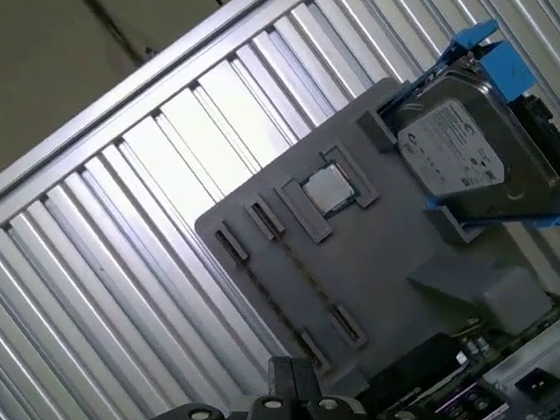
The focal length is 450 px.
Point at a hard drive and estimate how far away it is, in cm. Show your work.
Location: (491, 157)
Endpoints: (433, 75), (533, 214)
Apparent size = √((533 - 433)² + (214 - 75)²) = 171 px
True size ≈ 9.9 cm
Depth = focal length × true size / apparent size = 450 × 9.9 / 171 = 26.1 cm
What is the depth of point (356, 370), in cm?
36.9
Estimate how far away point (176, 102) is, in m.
0.374
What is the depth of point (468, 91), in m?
0.235
